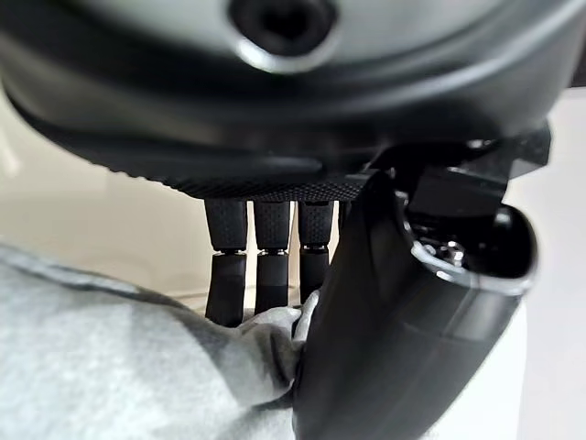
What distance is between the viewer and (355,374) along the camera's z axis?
68mm

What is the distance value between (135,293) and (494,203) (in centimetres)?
9.6

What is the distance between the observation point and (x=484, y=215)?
0.061 meters

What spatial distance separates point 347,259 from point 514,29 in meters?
0.049

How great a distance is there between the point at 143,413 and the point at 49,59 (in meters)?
0.071

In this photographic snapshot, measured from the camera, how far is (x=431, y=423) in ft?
0.239

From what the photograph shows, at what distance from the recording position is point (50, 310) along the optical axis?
60mm

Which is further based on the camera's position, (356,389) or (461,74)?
(356,389)

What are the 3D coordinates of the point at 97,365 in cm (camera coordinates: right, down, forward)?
(-4.5, 2.9, 6.0)

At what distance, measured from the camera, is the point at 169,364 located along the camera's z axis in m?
0.070

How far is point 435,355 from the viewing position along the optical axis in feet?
0.191

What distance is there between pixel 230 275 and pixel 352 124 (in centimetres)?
11.3

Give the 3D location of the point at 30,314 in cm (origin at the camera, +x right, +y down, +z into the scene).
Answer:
(-5.8, 1.8, 5.8)

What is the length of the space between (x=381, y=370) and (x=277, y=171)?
5.3cm

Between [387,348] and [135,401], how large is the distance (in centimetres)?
5.8

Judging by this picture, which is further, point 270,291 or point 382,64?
point 270,291

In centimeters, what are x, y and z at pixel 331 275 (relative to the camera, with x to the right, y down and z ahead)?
(0.7, 1.2, 7.3)

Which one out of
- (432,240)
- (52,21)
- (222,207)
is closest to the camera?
(52,21)

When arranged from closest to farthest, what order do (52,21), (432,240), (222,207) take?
(52,21)
(432,240)
(222,207)

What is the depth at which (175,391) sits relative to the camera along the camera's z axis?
0.069 m

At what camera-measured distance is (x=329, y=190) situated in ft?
0.295

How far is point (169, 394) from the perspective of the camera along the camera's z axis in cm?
6.8
